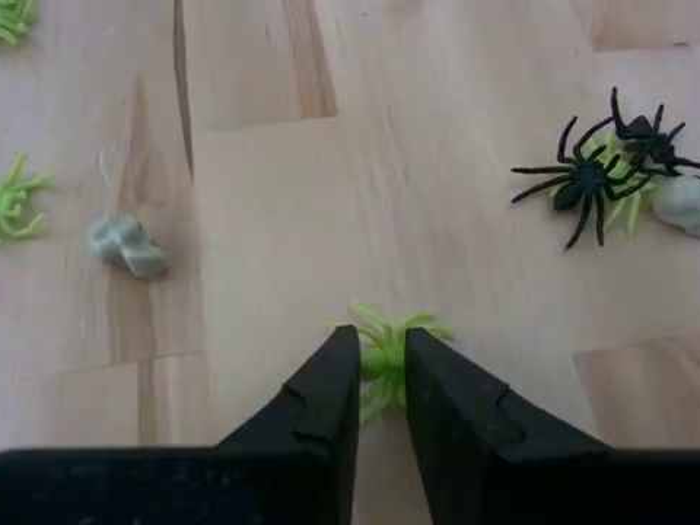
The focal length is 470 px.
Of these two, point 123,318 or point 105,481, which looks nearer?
point 105,481

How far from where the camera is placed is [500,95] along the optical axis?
0.146 metres

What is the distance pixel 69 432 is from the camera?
0.338 feet

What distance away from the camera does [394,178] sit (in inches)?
5.22

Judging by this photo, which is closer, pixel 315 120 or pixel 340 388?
pixel 340 388

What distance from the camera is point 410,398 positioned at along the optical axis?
9.7cm

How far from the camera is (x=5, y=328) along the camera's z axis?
0.363 feet

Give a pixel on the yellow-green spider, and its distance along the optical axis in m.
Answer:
[382, 355], 0.110 m

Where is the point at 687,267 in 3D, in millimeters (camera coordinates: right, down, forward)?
(90, 1, 126)

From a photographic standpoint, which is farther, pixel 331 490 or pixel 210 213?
pixel 210 213

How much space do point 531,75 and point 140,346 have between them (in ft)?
0.455

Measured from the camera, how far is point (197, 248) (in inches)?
4.79

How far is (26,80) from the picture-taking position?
5.48 inches

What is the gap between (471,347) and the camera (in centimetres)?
11.5

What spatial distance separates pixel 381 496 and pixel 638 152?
0.115m

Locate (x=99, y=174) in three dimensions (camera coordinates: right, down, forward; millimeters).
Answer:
(-69, -24, 128)

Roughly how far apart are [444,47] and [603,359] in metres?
0.105

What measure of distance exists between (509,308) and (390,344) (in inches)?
1.28
